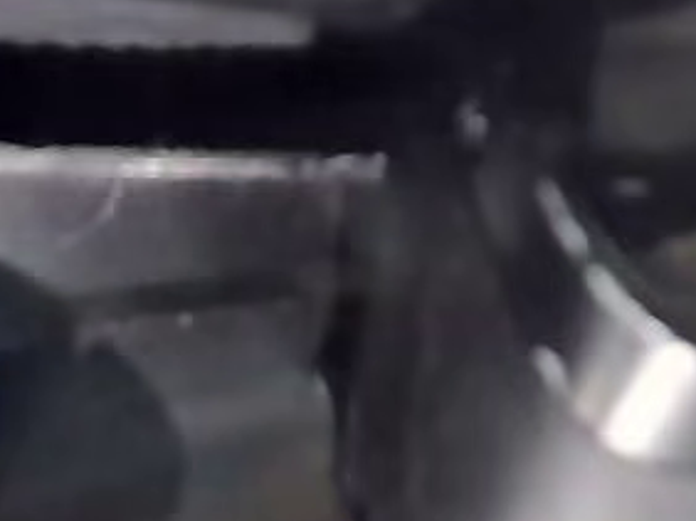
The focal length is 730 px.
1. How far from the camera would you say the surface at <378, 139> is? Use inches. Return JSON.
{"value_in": 3.6}
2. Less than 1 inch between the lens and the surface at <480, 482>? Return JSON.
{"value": false}
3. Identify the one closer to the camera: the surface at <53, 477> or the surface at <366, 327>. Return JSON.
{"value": "surface at <366, 327>"}
